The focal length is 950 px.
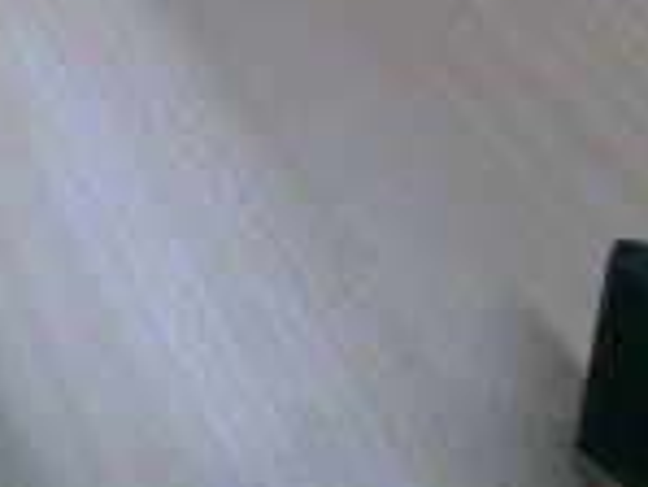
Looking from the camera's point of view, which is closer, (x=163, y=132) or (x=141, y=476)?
(x=141, y=476)

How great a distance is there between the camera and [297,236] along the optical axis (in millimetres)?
114

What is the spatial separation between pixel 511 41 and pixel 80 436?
0.253ft

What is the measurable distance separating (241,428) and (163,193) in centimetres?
3.0

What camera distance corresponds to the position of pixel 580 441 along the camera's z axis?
10.6cm

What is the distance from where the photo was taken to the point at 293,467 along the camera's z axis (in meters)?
0.101

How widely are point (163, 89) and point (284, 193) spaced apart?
22mm

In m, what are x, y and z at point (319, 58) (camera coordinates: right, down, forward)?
(-0.001, -0.024, 0.127)

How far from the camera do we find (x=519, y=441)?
0.107 m

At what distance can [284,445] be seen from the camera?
102 mm

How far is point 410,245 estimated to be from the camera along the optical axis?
0.116m

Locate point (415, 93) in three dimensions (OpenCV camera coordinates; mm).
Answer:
(11, -19, 127)

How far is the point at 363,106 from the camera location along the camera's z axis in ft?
0.409

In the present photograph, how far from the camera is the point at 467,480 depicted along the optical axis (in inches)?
4.08

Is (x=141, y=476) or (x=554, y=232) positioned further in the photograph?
(x=554, y=232)

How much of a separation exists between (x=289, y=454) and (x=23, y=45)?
0.064 meters

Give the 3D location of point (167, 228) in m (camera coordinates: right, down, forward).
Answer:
(-0.019, -0.002, 0.112)

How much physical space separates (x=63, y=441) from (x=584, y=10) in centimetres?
9.0

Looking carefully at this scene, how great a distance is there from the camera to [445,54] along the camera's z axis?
0.131 metres
